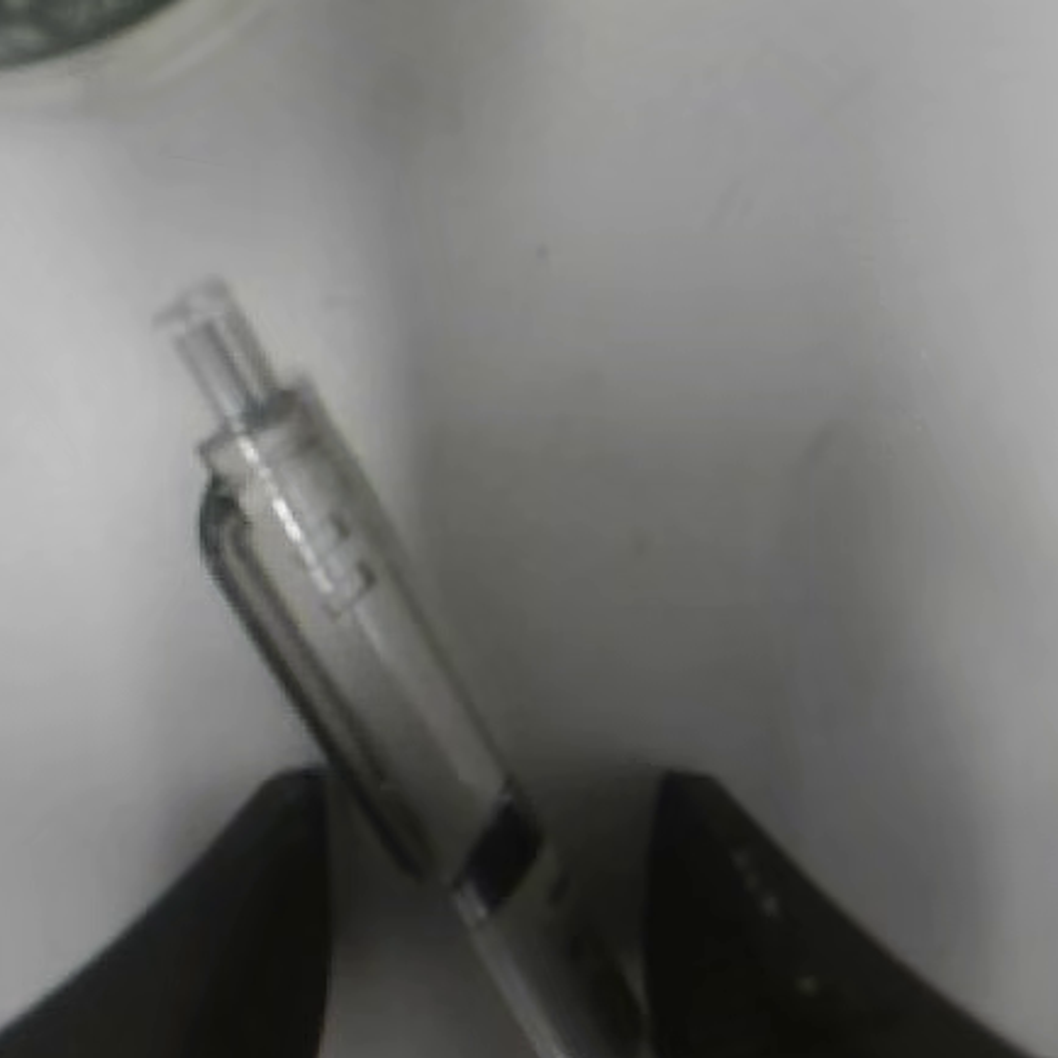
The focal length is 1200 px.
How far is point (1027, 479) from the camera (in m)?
0.109
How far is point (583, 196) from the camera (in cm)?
10.3
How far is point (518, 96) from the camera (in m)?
0.102
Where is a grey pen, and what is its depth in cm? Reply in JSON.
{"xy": [303, 559], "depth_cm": 10.9}
